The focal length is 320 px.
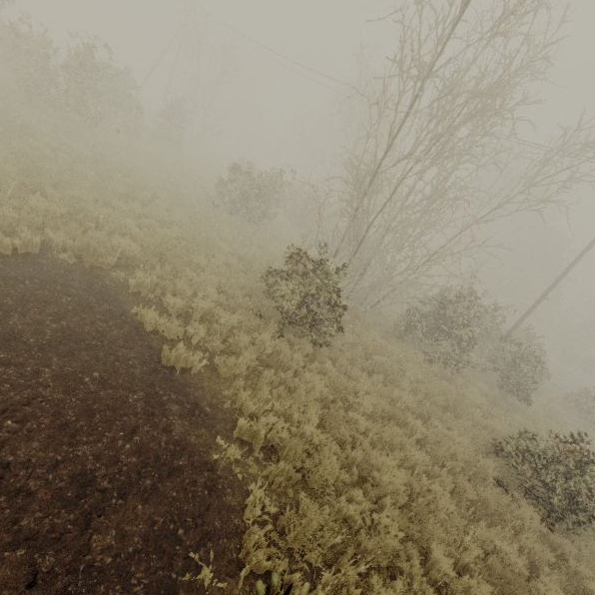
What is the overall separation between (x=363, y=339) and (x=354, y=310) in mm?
2230

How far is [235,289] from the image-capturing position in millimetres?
8815

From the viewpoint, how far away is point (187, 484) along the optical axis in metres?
4.08

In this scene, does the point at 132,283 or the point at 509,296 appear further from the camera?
the point at 509,296

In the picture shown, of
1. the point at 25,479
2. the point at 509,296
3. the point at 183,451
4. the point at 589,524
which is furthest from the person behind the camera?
the point at 509,296

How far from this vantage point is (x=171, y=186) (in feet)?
50.1

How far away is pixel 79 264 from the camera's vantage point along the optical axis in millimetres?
6893

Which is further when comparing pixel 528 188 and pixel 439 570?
pixel 528 188

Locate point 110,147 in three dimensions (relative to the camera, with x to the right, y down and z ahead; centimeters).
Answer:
(-889, -711, 1524)

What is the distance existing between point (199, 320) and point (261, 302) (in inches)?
82.6

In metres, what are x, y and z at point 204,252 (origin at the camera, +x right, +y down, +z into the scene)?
(-3.09, -1.47, 10.65)

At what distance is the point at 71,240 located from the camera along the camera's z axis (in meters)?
7.17

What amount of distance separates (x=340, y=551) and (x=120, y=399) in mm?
3767

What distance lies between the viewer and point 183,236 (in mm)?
10295

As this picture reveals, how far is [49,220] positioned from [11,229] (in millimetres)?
1259

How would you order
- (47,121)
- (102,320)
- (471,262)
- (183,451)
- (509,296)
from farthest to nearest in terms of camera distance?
(471,262)
(509,296)
(47,121)
(102,320)
(183,451)

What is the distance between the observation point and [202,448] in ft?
15.2

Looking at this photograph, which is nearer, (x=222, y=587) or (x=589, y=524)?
(x=222, y=587)

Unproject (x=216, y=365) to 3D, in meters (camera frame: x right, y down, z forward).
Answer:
(-1.63, 1.37, 6.43)

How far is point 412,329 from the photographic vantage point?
1345 cm

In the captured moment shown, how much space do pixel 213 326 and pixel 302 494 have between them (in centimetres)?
404
